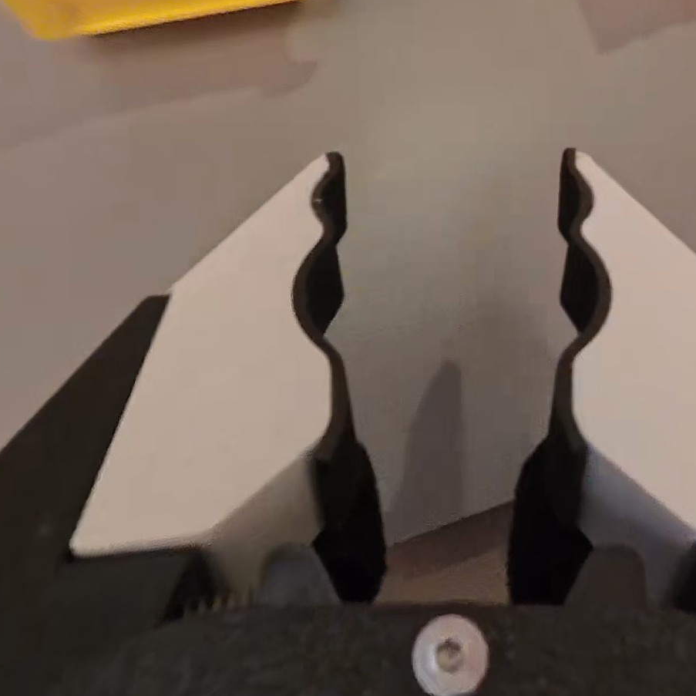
depth from camera for the surface at (61, 524)
Round it. 7 centimeters
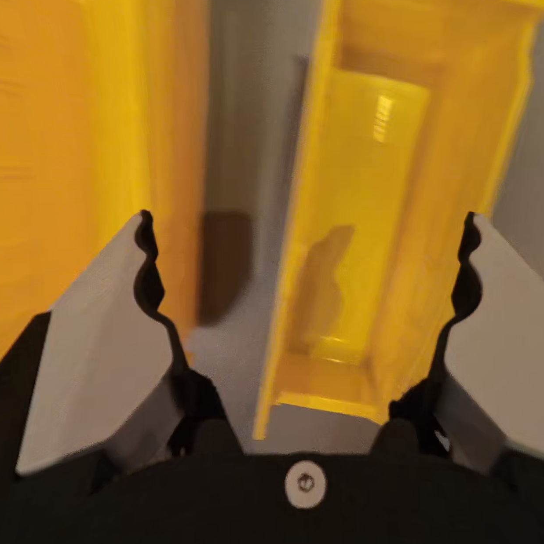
depth from camera for the surface at (183, 14)
Round it. 19 centimeters
